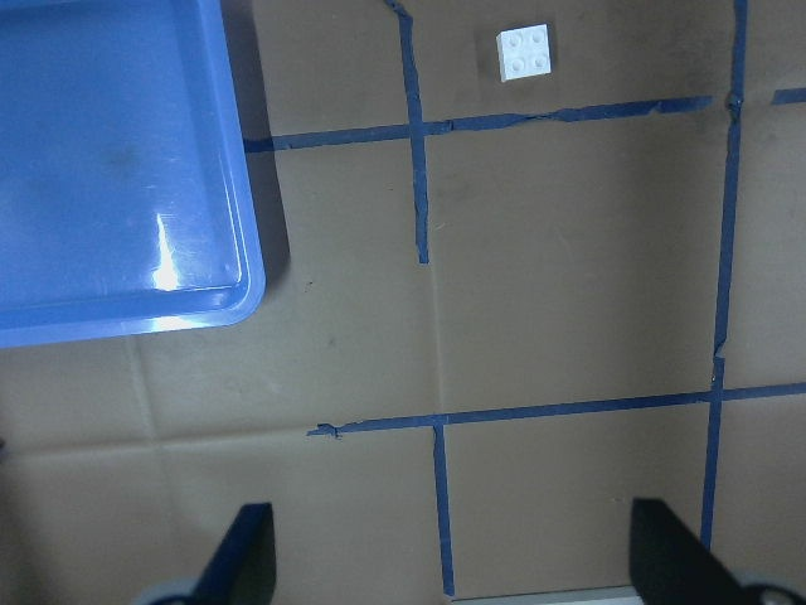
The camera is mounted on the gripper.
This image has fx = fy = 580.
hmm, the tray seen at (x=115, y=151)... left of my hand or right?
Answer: left
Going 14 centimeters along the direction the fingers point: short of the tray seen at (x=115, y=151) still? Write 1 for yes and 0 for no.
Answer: 1
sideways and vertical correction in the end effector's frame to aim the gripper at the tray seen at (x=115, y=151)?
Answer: left: 23.2 centimeters, up: 14.5 centimeters
